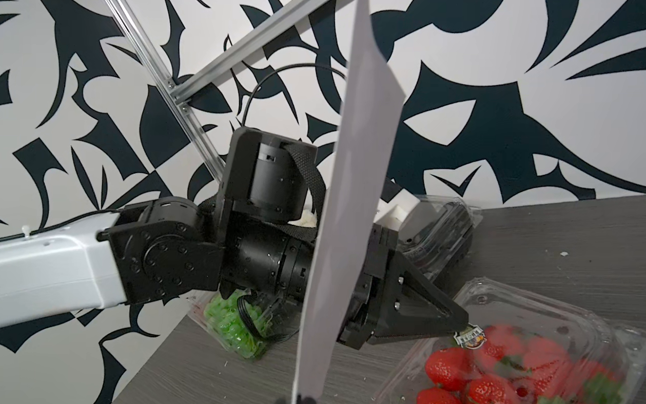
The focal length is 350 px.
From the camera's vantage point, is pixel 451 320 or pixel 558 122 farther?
pixel 558 122

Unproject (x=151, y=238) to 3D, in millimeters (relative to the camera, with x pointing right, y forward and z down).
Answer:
(-126, 241, 25)

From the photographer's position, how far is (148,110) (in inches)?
32.19

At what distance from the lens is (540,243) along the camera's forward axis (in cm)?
49.3

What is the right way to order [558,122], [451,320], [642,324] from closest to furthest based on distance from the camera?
[451,320] < [642,324] < [558,122]

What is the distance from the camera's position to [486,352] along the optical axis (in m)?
0.335

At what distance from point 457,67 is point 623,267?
318 mm

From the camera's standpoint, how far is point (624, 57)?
0.444 meters

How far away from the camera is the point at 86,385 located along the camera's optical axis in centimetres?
66.7

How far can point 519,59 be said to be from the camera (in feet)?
1.631

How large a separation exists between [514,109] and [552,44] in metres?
0.088

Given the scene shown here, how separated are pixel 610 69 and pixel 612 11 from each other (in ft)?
0.207

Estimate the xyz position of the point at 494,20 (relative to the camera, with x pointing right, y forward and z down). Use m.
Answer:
(0.226, 0.486, -0.223)

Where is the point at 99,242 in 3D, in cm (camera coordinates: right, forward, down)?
(-15.6, 22.7, 2.7)

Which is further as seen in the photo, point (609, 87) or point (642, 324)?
point (609, 87)

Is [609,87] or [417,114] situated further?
[417,114]

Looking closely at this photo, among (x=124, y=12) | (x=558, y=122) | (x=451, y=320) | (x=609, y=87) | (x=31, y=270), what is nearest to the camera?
(x=31, y=270)

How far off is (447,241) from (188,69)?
677mm

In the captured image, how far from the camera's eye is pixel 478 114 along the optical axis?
56.1 centimetres

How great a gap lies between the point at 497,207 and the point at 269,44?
0.503 metres

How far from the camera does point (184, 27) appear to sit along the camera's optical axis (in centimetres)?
73.9

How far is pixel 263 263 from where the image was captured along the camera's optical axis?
0.266 m

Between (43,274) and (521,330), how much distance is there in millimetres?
404
